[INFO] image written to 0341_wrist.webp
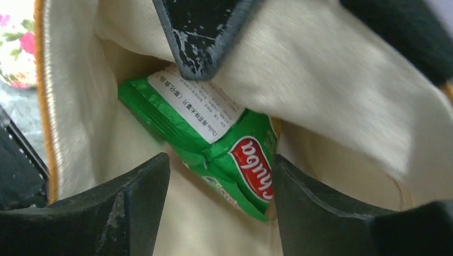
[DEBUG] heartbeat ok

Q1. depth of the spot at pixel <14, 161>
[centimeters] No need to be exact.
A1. The spot at pixel <14, 161> sits 30 centimetres from the camera.

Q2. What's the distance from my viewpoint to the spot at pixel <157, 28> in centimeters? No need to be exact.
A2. From the lens, the spot at pixel <157, 28> is about 9 centimetres away.

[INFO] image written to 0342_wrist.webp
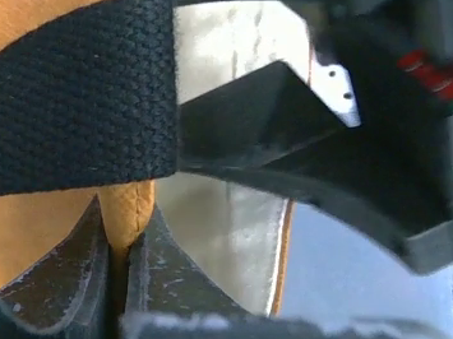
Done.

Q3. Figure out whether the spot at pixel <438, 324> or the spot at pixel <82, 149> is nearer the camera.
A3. In the depth comparison of the spot at pixel <82, 149> and the spot at pixel <438, 324>, the closer one is the spot at pixel <82, 149>.

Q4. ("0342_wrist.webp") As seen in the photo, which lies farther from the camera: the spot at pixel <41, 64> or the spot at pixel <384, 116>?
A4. Comparing how far the spot at pixel <41, 64> and the spot at pixel <384, 116> are from the camera, the farther is the spot at pixel <384, 116>.

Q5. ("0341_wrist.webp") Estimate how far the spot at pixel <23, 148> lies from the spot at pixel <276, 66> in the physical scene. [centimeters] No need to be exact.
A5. distance from the spot at pixel <276, 66> to the spot at pixel <23, 148> is roughly 36 centimetres

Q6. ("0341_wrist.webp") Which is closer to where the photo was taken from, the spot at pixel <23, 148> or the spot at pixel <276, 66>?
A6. Of the spot at pixel <23, 148> and the spot at pixel <276, 66>, the camera is closer to the spot at pixel <276, 66>.

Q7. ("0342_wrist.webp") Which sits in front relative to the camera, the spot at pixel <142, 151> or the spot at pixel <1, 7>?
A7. In the depth comparison of the spot at pixel <142, 151> and the spot at pixel <1, 7>, the closer one is the spot at pixel <142, 151>.

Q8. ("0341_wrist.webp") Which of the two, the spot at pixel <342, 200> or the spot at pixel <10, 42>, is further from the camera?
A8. Looking at the spot at pixel <342, 200> and the spot at pixel <10, 42>, the one further back is the spot at pixel <10, 42>.

